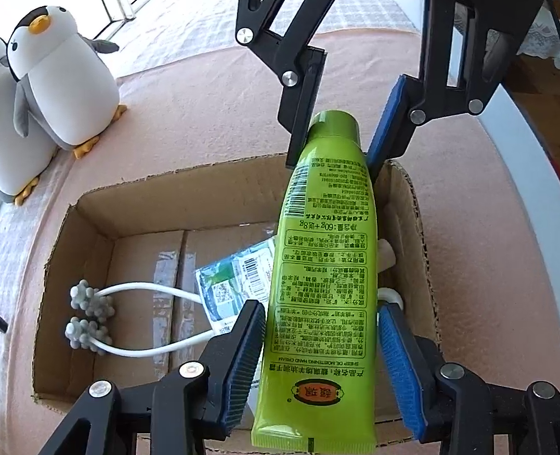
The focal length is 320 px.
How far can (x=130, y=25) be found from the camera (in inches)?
29.11

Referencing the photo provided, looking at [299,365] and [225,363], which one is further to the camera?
[299,365]

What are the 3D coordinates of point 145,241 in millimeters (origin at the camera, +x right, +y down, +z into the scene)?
(-133, 14, 297)

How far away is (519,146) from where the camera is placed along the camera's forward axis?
0.265 metres

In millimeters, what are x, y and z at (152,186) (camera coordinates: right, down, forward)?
(-107, -33, 251)

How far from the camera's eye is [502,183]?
24.9 centimetres

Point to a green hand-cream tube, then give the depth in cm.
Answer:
[327, 281], 11.7 cm

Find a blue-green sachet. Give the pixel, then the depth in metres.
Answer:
(232, 286), 0.198 metres

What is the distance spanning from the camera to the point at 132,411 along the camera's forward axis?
0.223 feet

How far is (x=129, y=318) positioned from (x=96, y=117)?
31.1 centimetres

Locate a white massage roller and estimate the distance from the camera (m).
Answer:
(89,299), 0.229 m

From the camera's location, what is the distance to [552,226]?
215 mm

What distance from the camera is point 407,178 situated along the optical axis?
19.5cm

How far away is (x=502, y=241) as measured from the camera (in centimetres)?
22.3

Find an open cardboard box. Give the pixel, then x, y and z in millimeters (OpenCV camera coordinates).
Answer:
(76, 234), at (-192, 7, 258)

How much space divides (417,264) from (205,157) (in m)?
0.249

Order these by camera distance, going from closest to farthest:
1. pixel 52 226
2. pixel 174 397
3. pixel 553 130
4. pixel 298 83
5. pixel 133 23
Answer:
1. pixel 174 397
2. pixel 298 83
3. pixel 52 226
4. pixel 133 23
5. pixel 553 130

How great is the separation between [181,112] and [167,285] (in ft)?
0.801

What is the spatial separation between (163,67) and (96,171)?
241 mm

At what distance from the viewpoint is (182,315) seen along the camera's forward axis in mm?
251

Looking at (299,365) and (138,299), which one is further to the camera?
(138,299)
